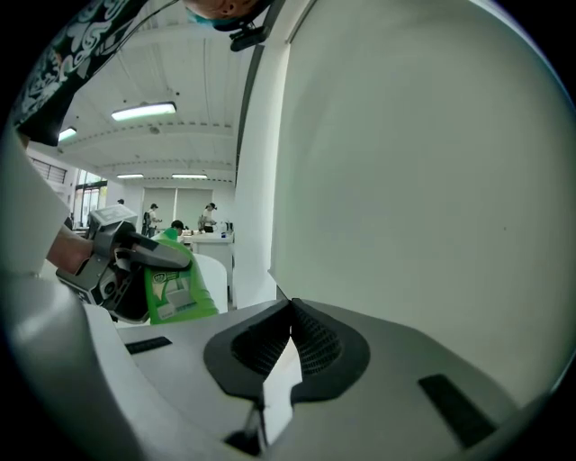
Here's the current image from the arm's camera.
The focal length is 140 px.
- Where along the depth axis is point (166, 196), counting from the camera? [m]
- 3.972 meters
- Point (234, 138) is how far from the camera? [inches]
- 100.5 inches
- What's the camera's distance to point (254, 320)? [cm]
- 7.1 centimeters
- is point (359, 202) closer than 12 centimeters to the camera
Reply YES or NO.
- NO
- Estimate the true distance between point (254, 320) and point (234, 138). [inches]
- 137.0 inches
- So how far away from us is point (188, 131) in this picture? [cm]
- 212.0 centimeters
